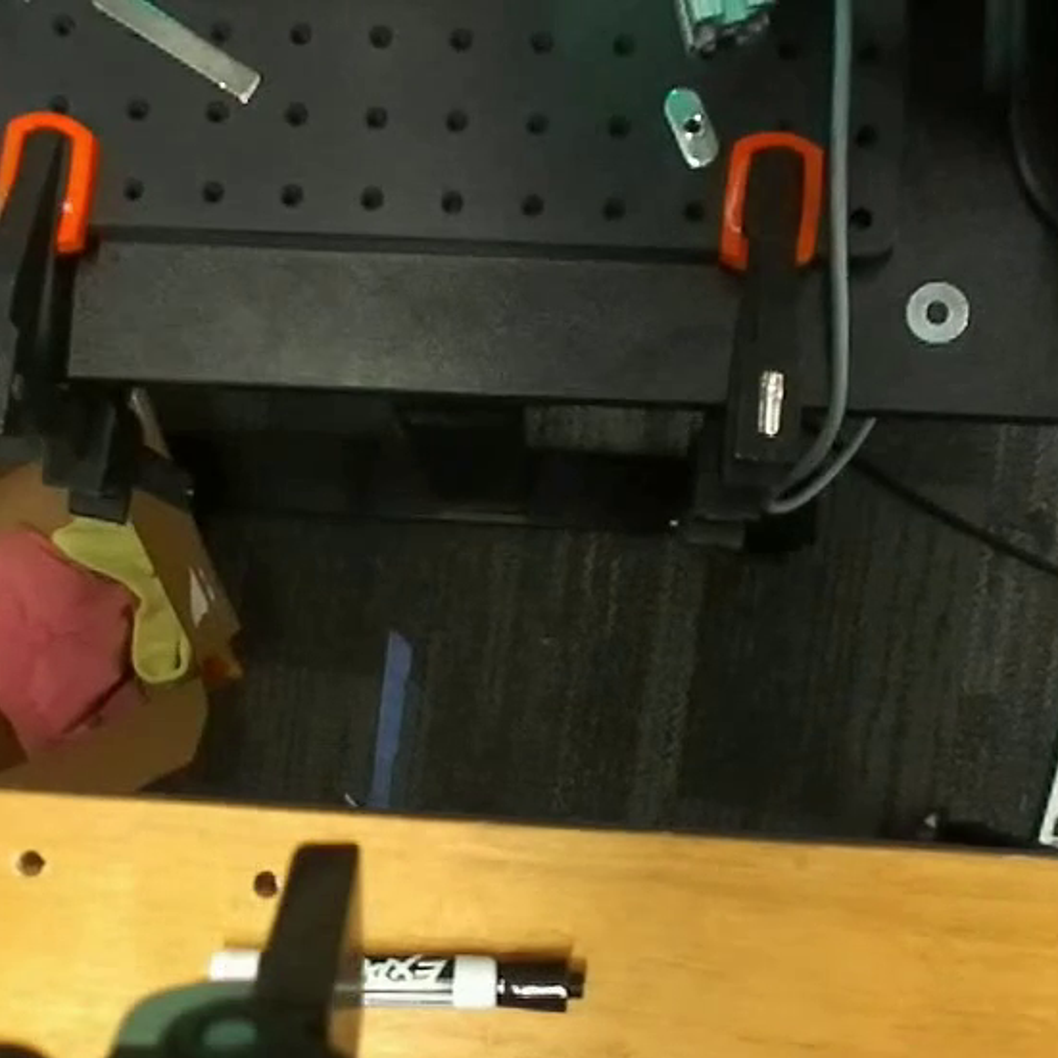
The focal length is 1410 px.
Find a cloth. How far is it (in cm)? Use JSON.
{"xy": [41, 611], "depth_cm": 121.6}
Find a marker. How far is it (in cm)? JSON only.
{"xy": [408, 982], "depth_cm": 45.4}
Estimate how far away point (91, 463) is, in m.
0.496
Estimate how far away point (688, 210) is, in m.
0.440
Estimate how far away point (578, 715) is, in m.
1.311
